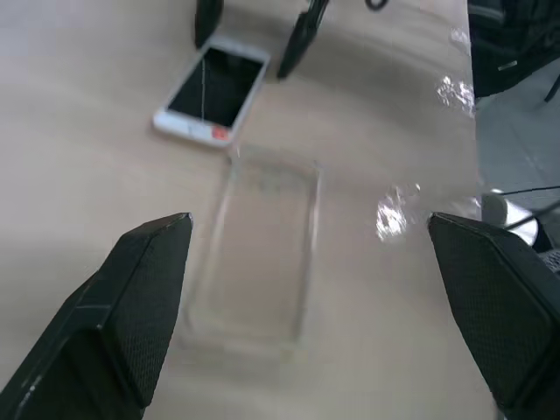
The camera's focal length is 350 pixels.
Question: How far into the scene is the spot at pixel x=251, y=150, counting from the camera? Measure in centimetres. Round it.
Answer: 23 cm from the camera.

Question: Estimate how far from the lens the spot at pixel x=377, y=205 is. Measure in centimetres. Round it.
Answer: I'd estimate 23 cm.

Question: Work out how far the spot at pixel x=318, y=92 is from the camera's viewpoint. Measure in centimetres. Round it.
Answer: I'd say 28 cm.

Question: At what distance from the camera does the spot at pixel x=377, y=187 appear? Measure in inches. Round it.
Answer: That's 9 in.

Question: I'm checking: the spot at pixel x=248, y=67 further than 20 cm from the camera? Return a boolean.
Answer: True

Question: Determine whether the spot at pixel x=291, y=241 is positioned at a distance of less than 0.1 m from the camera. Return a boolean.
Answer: False

